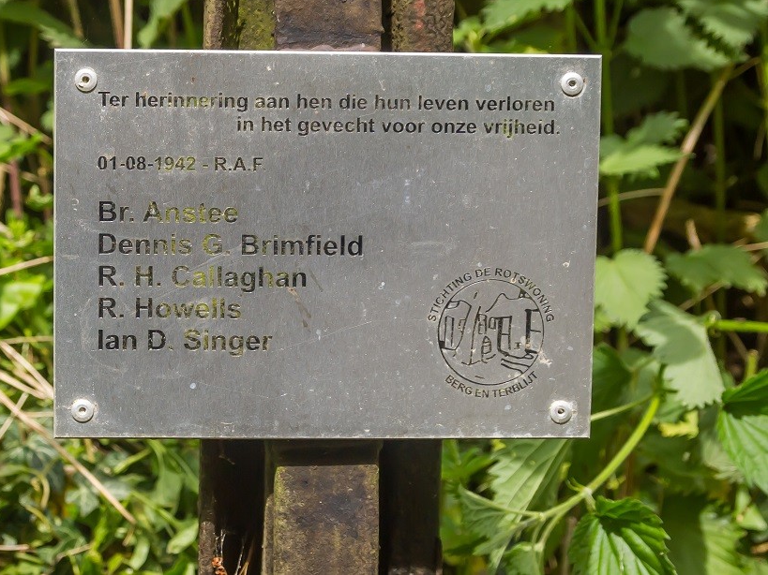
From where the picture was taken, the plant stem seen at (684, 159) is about 87.1 centimetres away.
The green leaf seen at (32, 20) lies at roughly 85.5 centimetres from the camera.
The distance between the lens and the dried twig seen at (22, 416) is 82.2 centimetres.
